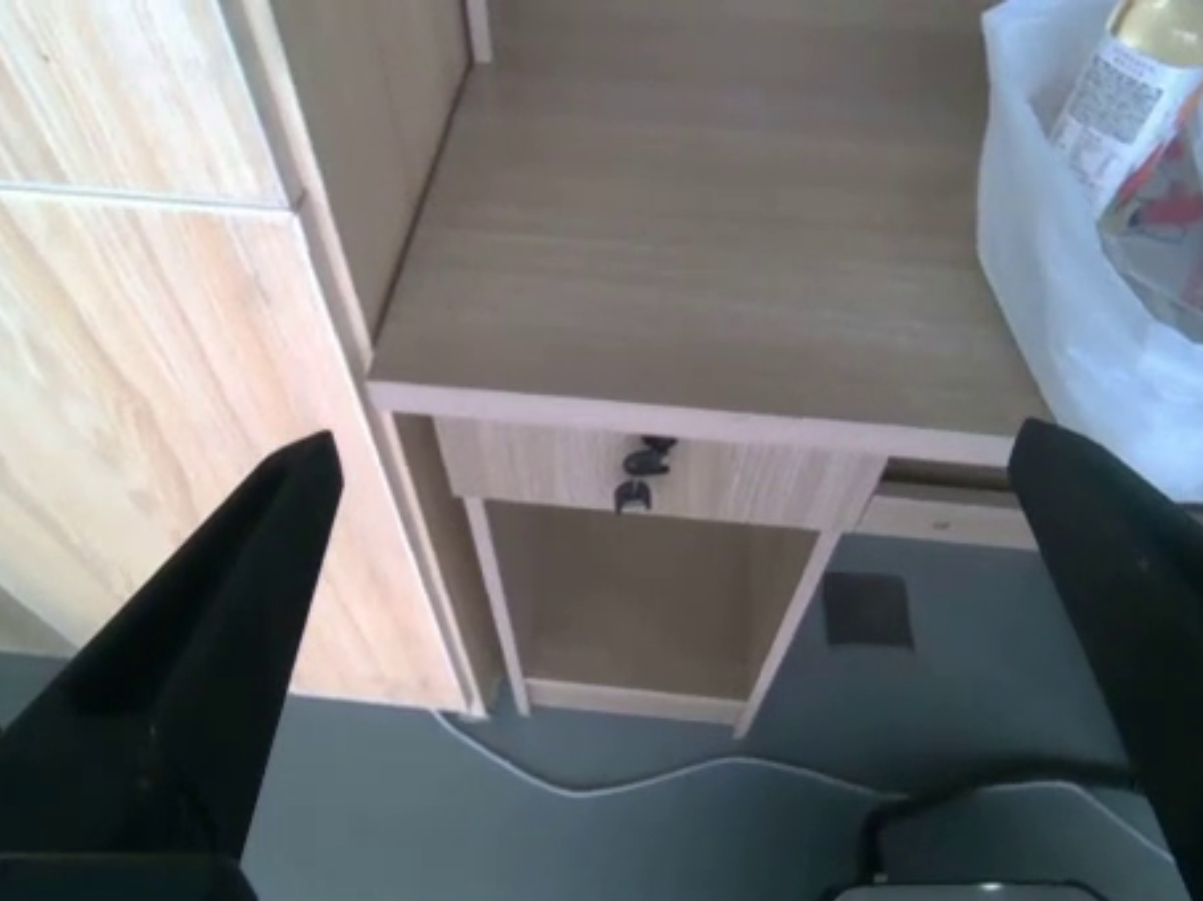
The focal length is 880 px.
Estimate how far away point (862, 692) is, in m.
1.154
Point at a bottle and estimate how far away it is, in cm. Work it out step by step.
Position in the image: (1135, 117)
Edge pixels: (1093, 60), (1182, 117)
Span in pixels = sqrt((1182 - 1093)^2 + (117 - 60)^2) = 106 px
Actual span: about 6.1 cm
Depth = focal length * actual span / span in pixels = 880 * 6.1 / 106 = 50.6 cm
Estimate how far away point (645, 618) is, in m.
1.062
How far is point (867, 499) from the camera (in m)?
0.587
